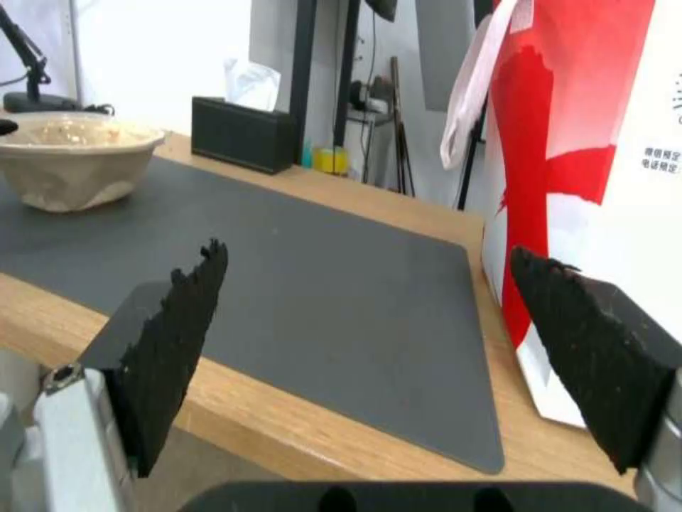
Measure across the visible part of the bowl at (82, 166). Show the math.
True span ≈ 13.4 cm
Edge pixels: (82, 112), (82, 209)
Span in pixels = 209 - 112 = 97 px
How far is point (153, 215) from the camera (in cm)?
47.3
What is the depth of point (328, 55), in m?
1.289
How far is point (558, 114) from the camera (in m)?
0.251
